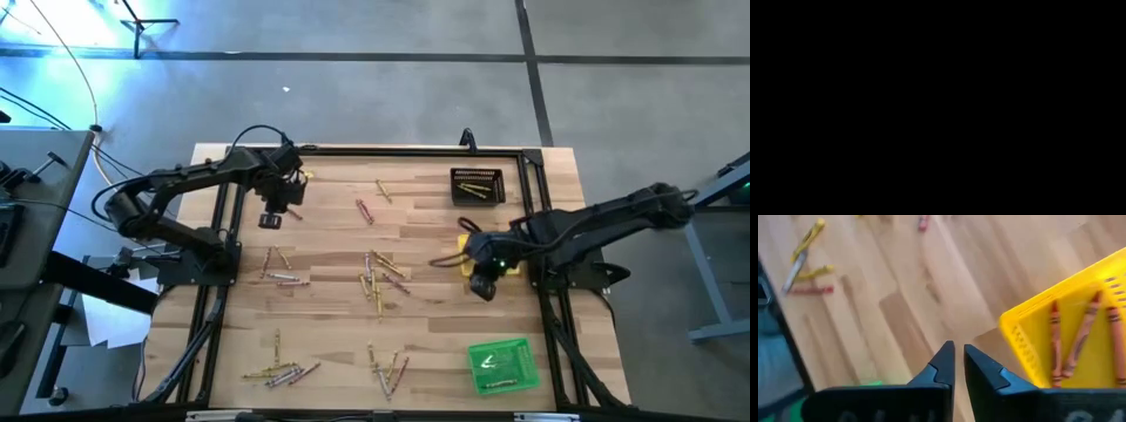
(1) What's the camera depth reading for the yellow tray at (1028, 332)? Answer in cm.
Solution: 20.4
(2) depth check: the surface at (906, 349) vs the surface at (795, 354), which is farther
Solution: surface at (795, 354)
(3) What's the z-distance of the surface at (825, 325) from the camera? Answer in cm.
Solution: 29.7
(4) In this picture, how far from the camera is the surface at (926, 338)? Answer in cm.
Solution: 24.6
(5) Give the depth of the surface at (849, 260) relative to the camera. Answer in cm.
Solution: 27.4
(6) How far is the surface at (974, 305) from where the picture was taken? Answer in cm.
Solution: 22.4
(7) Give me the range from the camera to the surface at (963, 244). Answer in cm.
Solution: 22.3
